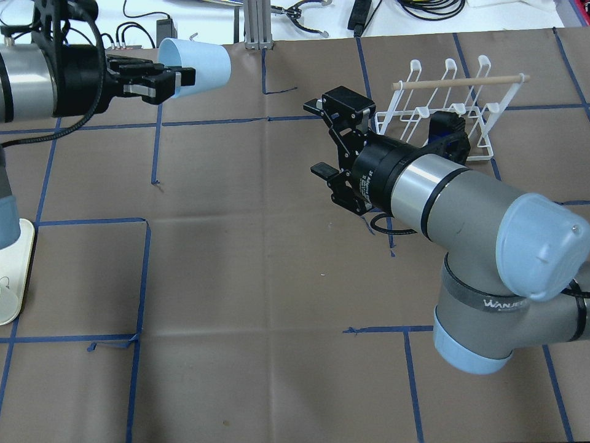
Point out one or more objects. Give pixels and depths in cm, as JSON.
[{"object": "aluminium frame post", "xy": [257, 27], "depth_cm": 100.6}, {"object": "black power strip", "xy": [359, 12], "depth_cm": 119.5}]
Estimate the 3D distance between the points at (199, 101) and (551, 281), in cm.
84.4
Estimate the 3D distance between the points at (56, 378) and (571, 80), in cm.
125.8
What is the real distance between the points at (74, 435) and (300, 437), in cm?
38.6
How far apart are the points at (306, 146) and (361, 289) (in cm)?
33.3
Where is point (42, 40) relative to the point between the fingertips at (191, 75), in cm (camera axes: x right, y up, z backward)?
-13.0, -1.0, 13.5
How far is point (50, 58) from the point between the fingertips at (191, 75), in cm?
18.8
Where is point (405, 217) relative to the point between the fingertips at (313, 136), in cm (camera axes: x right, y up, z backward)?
6.9, -10.8, 15.2
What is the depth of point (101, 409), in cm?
74.7
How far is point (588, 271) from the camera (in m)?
0.406
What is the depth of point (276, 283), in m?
0.825
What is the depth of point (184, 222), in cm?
88.8
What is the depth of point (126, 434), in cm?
73.0
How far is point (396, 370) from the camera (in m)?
0.748
